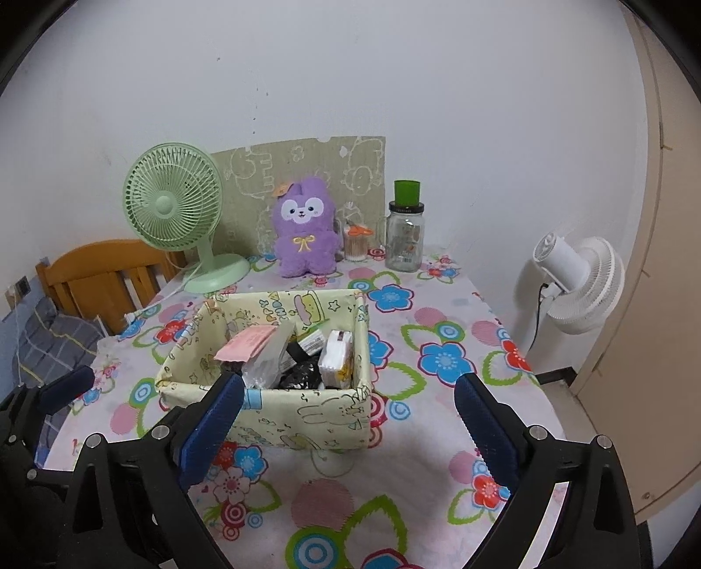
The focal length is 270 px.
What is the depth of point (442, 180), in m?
0.587
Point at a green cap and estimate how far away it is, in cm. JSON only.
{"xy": [405, 188], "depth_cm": 48.1}
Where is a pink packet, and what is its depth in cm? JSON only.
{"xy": [252, 338], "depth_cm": 28.1}
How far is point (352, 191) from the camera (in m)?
0.605
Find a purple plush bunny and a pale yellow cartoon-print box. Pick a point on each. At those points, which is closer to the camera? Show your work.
Purple plush bunny: pixel (307, 244), depth ≈ 53.3 cm
Pale yellow cartoon-print box: pixel (278, 417), depth ≈ 20.1 cm
Depths: 20.1 < 53.3
Answer: pale yellow cartoon-print box
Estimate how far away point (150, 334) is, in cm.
40.7
